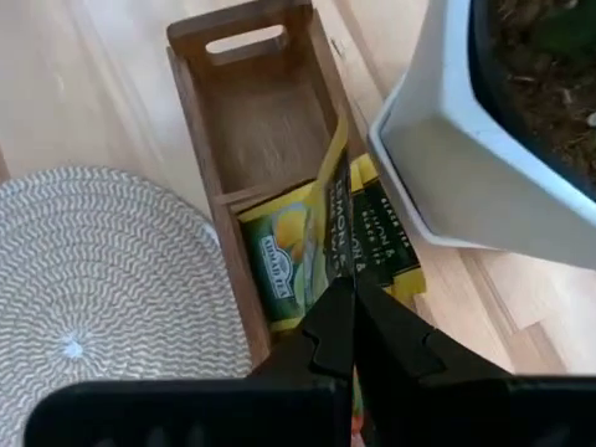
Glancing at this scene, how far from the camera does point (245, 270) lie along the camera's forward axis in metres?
0.186

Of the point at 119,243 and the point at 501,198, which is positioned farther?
the point at 119,243

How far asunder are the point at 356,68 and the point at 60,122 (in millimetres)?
180

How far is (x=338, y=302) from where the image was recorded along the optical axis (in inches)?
3.44

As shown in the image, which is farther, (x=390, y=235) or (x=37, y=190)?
(x=37, y=190)

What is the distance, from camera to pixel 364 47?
9.63 inches

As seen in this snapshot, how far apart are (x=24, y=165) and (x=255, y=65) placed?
14.8 cm

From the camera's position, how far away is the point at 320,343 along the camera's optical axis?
0.068m

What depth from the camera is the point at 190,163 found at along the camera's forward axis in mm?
240

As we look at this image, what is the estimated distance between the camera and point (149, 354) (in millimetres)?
221

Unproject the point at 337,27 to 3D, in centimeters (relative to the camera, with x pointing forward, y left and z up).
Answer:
(24.9, -2.5, 12.1)

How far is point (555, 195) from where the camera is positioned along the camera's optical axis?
0.326 ft

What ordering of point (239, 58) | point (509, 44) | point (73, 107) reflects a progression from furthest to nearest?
point (73, 107)
point (239, 58)
point (509, 44)

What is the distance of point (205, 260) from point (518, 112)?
0.172m

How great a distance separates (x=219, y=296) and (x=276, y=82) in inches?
4.92

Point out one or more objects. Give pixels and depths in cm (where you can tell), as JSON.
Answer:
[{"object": "brown wooden tray", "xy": [199, 124], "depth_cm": 19.6}, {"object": "yellow-green sachet", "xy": [312, 242]}, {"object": "white pot", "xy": [498, 186], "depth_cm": 11.8}]

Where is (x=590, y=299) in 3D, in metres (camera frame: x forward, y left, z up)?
(0.219, -0.166, -0.043)

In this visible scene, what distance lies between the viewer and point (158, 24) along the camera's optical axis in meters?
0.255
